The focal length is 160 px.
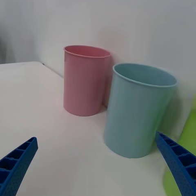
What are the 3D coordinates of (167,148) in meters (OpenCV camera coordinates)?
(0.051, 0.037, 0.119)

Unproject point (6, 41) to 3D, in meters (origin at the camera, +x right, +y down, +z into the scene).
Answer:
(-0.863, -0.532, 1.483)

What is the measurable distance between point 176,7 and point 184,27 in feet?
0.178

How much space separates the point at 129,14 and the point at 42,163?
0.493m

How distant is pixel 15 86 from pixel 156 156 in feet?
2.063

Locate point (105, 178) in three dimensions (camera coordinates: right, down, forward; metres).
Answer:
(0.018, 0.189, 0.378)

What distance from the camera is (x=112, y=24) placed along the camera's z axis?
0.550 m

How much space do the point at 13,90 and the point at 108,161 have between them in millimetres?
510

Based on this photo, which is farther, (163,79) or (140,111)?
(163,79)

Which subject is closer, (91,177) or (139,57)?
(91,177)

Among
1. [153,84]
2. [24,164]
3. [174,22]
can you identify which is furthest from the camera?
[153,84]

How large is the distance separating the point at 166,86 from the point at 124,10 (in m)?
0.311

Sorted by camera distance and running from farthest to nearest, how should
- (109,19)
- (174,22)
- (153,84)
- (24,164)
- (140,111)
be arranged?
(109,19) → (153,84) → (174,22) → (140,111) → (24,164)

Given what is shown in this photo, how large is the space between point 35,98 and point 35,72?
30.1 centimetres

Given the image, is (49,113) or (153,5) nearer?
(153,5)

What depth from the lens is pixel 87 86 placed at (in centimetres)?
53.1

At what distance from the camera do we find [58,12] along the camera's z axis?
2.512 ft

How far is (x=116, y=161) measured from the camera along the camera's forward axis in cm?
42.6

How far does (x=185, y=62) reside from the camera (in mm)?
411

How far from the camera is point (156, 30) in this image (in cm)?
44.5

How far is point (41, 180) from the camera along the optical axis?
350 millimetres

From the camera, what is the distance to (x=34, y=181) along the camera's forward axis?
0.347 meters

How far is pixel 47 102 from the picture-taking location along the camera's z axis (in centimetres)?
63.3
